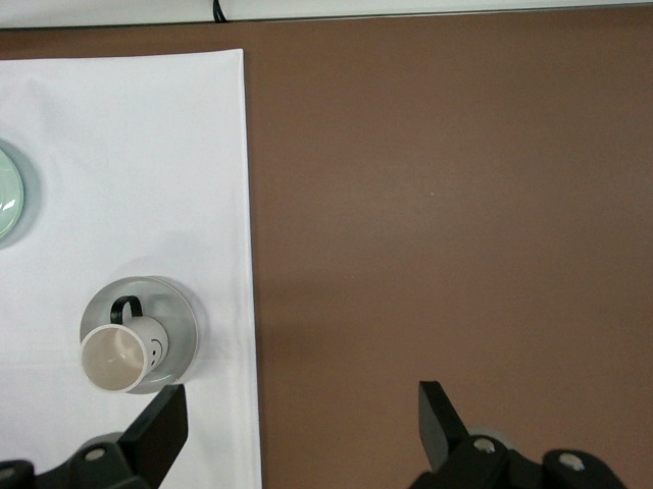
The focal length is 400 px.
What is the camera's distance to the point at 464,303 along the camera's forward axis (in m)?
0.612

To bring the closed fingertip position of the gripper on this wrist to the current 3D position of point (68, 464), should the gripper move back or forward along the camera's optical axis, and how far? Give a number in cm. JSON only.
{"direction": "back", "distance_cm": 6.2}

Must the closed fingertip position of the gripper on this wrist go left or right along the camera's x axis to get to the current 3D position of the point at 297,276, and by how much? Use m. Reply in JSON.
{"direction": "left", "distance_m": 0.039}

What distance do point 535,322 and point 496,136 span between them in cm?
29.6

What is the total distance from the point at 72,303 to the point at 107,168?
0.731 feet

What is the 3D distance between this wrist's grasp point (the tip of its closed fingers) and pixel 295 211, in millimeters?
468

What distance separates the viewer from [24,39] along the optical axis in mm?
620

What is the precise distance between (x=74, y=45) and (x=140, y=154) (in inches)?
7.96

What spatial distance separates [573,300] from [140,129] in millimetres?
729

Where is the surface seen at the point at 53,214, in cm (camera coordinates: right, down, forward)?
(-44.0, -5.1, 62.5)

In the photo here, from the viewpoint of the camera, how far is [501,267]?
610mm

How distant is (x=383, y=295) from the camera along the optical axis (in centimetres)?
61.5

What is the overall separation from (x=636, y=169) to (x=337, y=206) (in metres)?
0.464

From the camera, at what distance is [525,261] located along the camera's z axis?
1.997 feet

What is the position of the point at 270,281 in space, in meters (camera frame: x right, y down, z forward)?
(-0.091, 0.056, 0.619)

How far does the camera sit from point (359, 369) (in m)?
0.617

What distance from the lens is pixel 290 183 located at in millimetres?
615

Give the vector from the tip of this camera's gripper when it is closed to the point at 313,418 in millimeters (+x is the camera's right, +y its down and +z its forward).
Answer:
(-13, 212, 457)

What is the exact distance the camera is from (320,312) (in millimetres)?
617

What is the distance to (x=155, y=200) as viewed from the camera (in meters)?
0.620

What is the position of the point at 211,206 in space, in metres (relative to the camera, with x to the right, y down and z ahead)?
(-0.184, -0.063, 0.619)

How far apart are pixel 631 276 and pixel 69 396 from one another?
2.977 feet
